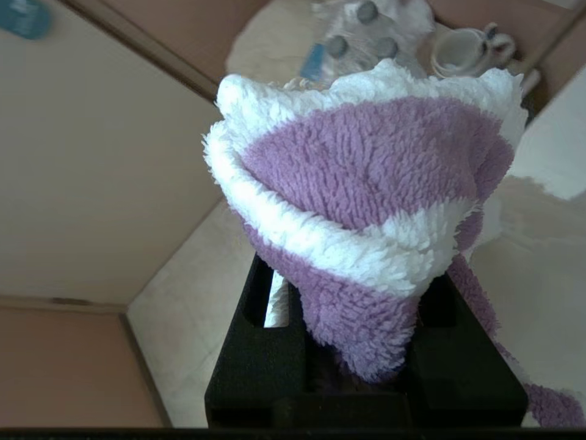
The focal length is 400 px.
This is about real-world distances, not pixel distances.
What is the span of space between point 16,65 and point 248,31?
559mm

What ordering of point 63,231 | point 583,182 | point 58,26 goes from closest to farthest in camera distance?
point 583,182 → point 58,26 → point 63,231

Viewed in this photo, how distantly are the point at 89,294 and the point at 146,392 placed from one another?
44.2 centimetres

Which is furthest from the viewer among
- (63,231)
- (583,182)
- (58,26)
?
(63,231)

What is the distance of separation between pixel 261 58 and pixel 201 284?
2.913ft

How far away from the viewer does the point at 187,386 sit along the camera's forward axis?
1.459 meters

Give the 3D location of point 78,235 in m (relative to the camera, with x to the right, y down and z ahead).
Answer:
(-0.726, 0.053, 1.353)

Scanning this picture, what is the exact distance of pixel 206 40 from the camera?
3.722 ft

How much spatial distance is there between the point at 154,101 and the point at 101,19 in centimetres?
24.8

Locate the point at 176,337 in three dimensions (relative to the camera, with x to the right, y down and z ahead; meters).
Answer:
(-0.457, 0.460, 1.553)

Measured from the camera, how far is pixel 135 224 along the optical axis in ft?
4.727

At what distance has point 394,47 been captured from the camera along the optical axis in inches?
23.51

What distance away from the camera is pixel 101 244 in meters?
1.423

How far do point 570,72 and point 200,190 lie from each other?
1.315 meters

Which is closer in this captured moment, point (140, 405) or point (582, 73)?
point (582, 73)

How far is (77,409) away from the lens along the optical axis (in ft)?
4.245

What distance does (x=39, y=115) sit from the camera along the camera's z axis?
1.046m

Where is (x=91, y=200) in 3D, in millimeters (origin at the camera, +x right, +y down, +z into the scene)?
(-649, -61, 1286)

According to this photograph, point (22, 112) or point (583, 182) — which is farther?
point (22, 112)

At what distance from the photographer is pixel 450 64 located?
0.689 m

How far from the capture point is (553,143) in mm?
281

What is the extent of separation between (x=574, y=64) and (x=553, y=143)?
0.068 metres
